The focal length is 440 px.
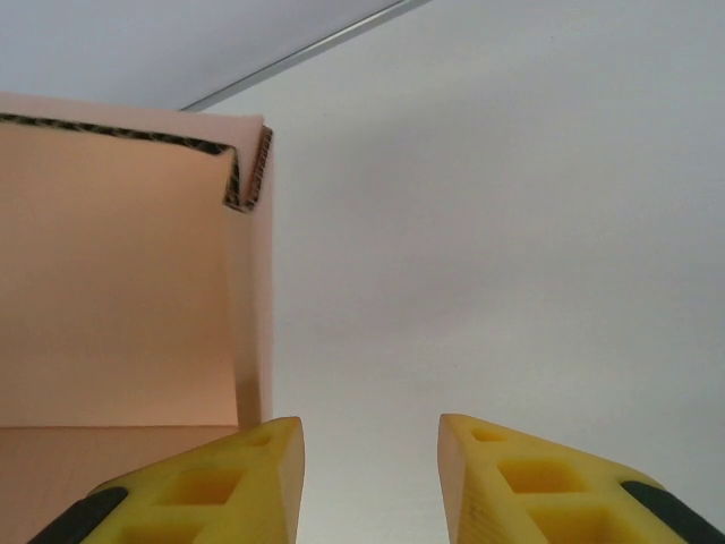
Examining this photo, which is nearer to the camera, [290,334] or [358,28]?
[290,334]

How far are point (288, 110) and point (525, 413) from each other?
12.28 inches

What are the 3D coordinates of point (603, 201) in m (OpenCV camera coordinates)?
(0.129, -0.038, 0.238)

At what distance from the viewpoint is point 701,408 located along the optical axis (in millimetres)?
184

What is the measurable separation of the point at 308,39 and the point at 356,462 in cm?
37.0

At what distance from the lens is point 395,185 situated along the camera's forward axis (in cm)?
30.4

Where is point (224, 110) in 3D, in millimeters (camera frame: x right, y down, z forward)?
(-139, -159, 437)

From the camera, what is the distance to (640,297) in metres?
0.211

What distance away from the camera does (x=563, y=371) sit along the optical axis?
0.212m

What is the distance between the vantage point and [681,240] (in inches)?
8.41

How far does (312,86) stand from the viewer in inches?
15.40

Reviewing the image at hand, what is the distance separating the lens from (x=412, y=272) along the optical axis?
270 millimetres

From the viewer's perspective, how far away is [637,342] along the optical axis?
0.204 metres

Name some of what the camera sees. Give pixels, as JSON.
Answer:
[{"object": "paper box", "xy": [113, 283]}]

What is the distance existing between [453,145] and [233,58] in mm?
264

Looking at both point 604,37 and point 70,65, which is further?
point 70,65

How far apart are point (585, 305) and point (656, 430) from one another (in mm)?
62

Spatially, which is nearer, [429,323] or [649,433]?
[649,433]
